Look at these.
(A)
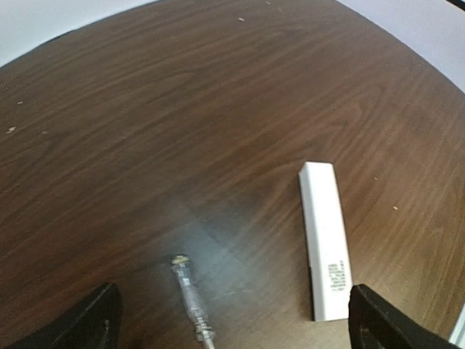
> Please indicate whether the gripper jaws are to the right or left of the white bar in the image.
Left.
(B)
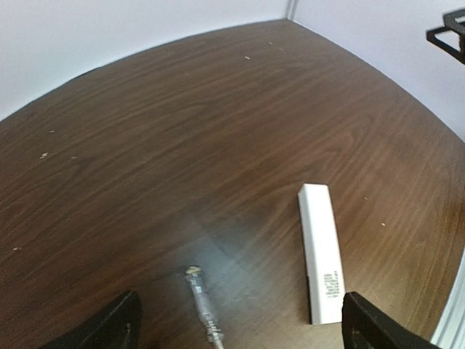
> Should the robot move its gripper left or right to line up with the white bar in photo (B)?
Right.
